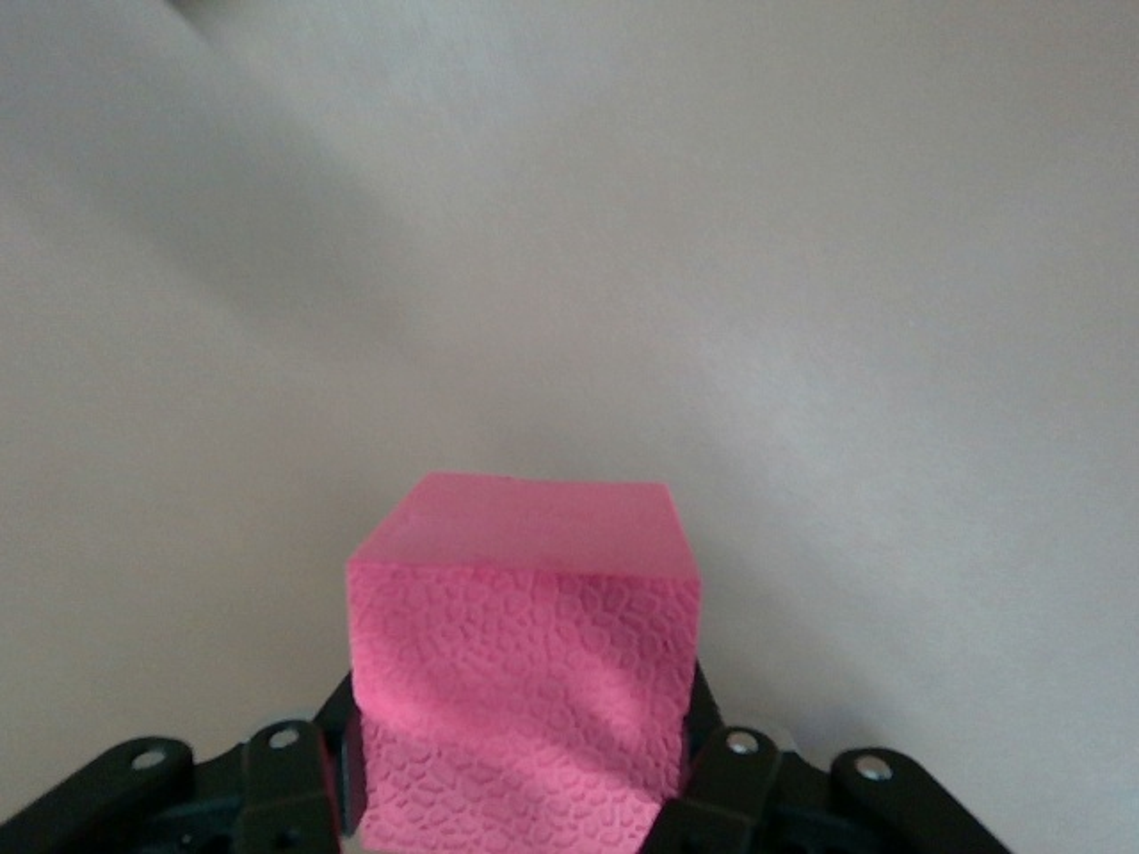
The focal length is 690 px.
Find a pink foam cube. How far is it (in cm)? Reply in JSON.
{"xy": [524, 612], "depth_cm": 11.3}
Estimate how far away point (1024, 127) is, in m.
0.34
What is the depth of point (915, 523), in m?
0.41
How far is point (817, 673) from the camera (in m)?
0.44
